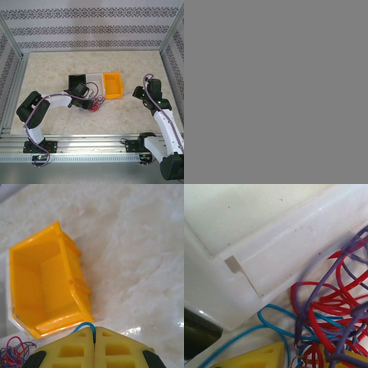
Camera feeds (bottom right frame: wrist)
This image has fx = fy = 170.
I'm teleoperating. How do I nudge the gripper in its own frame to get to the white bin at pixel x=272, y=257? Left 9 mm, up 58 mm, back 19 mm.
